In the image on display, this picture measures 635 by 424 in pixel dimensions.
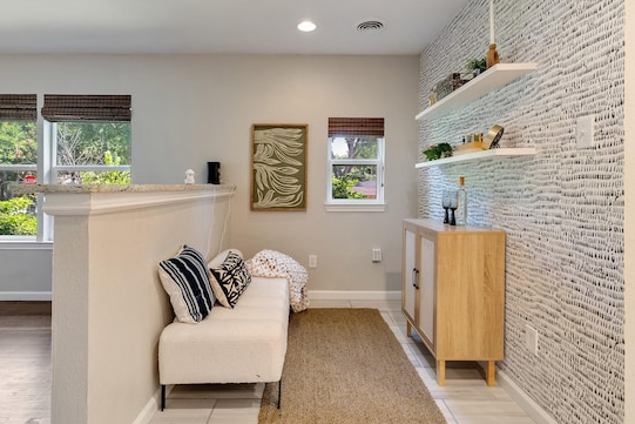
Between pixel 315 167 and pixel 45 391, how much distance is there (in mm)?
2690

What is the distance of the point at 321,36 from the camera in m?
3.28

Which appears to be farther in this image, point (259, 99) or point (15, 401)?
point (259, 99)

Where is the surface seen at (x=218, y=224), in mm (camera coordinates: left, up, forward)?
(863, -112, 3259)

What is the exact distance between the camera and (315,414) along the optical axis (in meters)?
1.89

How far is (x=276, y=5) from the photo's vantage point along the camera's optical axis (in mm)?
2718

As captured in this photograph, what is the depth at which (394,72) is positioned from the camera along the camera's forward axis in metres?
3.77

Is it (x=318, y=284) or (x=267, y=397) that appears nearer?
(x=267, y=397)

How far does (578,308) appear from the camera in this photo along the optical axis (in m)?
1.64

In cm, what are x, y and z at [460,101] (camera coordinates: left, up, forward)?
(-99, 77, 265)

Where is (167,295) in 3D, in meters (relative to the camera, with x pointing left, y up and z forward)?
(0.82, -0.45, 2.02)

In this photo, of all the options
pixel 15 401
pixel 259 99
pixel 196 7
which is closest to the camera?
pixel 15 401

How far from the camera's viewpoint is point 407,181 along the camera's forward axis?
12.6 ft

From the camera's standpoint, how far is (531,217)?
6.51 feet

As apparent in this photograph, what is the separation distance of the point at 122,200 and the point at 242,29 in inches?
88.1

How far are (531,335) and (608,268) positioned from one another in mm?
637

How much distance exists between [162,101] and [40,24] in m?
1.10

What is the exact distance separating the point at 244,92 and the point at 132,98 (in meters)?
1.13

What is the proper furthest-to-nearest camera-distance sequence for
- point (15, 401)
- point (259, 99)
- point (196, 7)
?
point (259, 99) → point (196, 7) → point (15, 401)

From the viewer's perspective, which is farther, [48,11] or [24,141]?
[24,141]

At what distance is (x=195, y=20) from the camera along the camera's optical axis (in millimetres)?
2962

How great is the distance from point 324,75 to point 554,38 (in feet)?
7.45

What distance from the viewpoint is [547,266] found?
1.85 m
